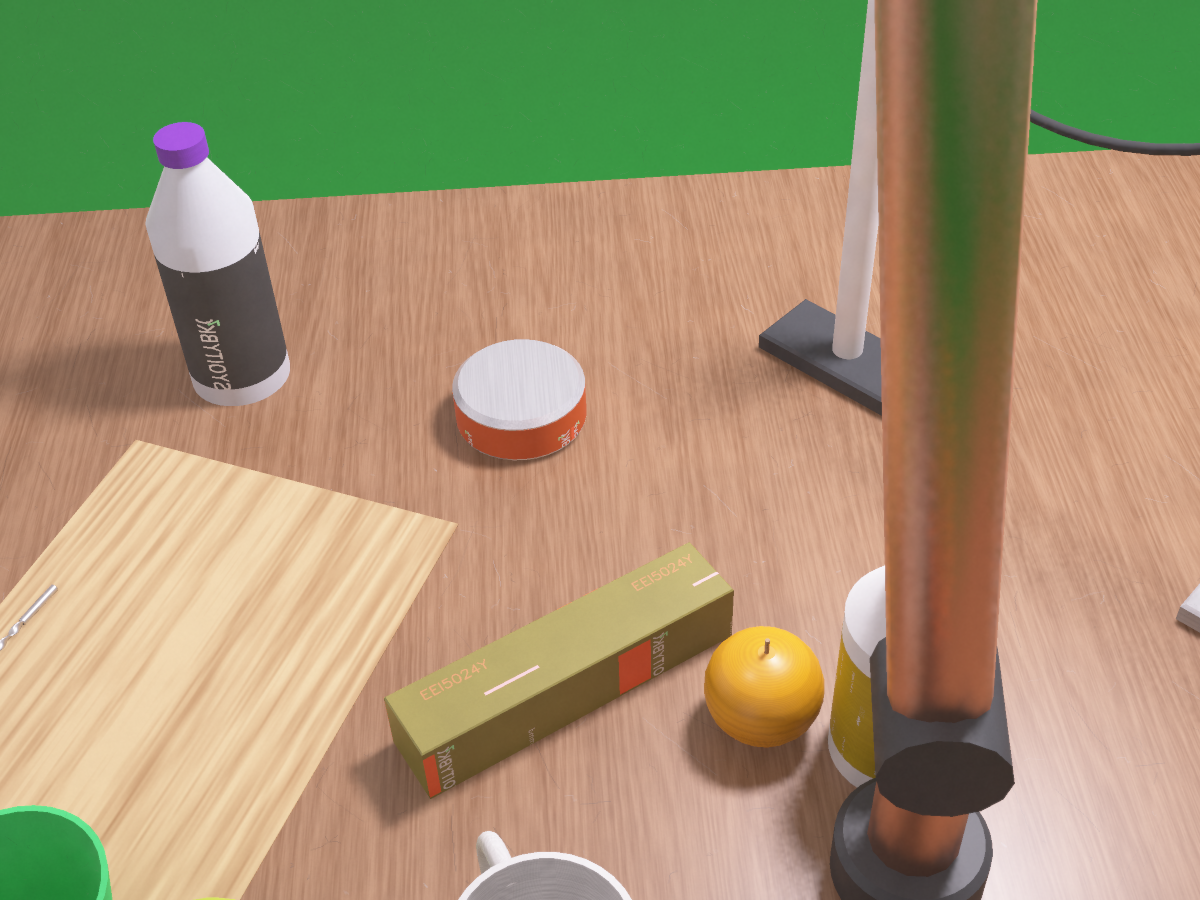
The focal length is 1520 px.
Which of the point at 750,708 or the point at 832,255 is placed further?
the point at 832,255

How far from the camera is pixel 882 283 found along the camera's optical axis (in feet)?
1.614

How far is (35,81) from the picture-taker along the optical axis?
8.624 ft

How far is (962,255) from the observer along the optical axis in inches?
18.07

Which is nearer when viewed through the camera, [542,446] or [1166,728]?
[1166,728]

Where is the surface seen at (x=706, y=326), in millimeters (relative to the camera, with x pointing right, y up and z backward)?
(74, 86, -1054)

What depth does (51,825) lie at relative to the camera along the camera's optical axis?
70.9 cm

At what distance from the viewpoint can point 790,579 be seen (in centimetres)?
89.0

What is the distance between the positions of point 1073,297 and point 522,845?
1.849ft

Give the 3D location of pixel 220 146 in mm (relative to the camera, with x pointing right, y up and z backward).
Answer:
(-617, 493, -2468)

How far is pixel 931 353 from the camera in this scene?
488mm

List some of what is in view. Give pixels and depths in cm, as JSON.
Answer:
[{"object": "can", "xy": [519, 399], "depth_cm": 95.5}]

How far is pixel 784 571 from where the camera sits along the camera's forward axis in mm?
895

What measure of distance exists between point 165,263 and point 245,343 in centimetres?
7.5

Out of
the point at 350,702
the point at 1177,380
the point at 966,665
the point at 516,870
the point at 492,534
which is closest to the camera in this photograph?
the point at 966,665

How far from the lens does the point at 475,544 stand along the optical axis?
917 millimetres

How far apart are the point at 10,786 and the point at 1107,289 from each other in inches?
30.56

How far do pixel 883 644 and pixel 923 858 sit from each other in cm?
11.0
